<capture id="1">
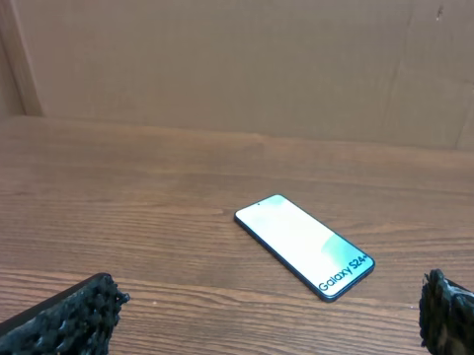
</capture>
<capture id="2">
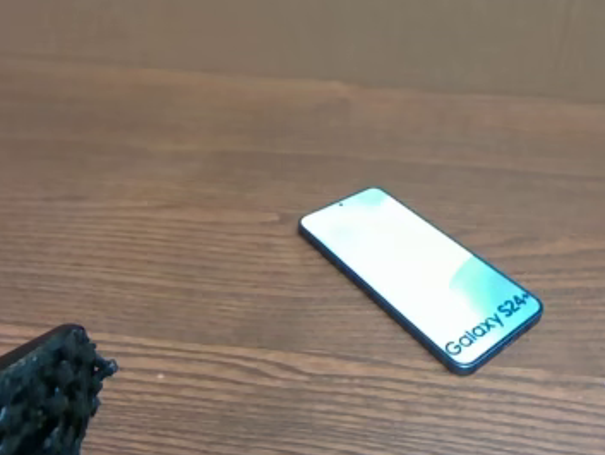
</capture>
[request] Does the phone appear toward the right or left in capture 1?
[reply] Right.
